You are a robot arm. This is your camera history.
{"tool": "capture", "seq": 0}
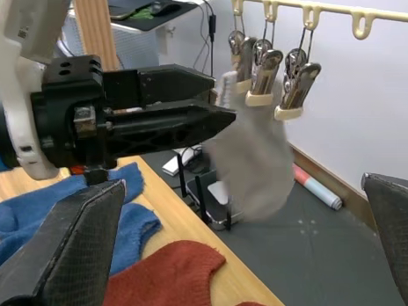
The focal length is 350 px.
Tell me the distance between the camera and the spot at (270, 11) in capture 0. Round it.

25 centimetres

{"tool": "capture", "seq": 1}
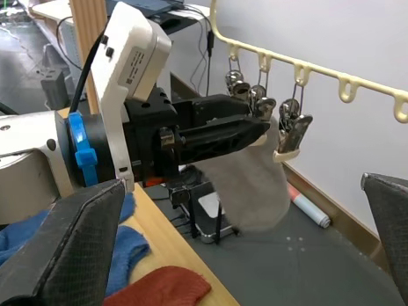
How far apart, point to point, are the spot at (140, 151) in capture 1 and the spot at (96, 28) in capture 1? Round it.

35 centimetres

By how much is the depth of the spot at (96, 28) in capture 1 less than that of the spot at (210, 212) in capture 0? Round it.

65 centimetres

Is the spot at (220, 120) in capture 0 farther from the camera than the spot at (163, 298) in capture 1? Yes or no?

no

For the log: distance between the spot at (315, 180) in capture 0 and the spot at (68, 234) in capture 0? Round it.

133 centimetres

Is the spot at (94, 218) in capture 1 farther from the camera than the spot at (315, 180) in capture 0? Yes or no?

no

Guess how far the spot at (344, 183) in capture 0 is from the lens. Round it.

121 centimetres

